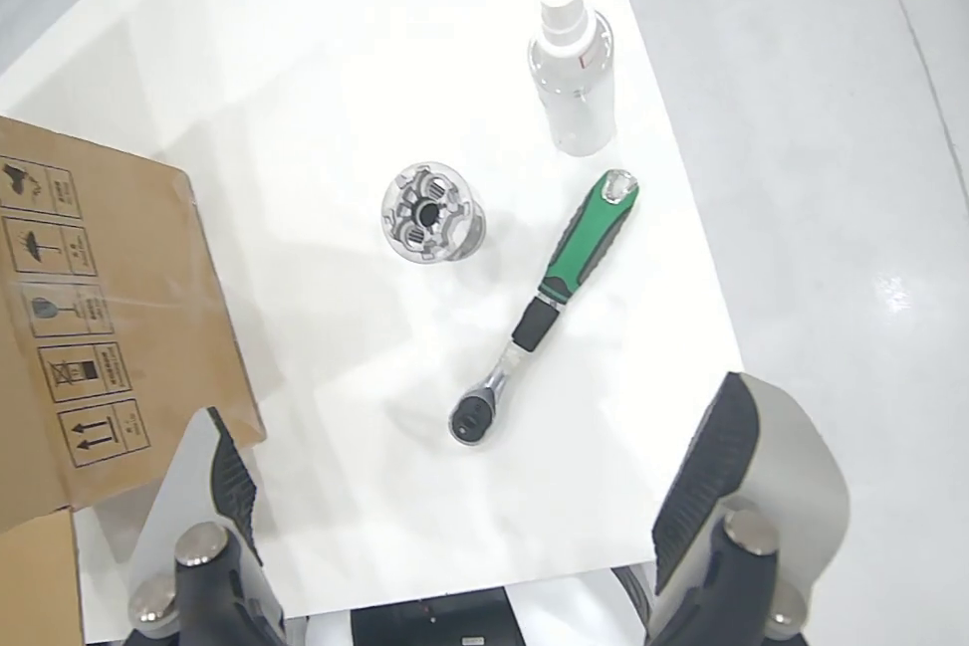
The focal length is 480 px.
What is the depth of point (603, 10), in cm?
29.3
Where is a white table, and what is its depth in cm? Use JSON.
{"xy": [312, 11], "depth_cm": 34.7}
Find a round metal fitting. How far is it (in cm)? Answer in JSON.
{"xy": [434, 215], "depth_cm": 28.7}
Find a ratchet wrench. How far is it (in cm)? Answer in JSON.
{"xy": [553, 301], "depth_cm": 31.3}
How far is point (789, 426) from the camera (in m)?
0.085
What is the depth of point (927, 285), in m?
0.763
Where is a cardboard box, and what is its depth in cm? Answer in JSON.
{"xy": [62, 280], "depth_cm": 28.4}
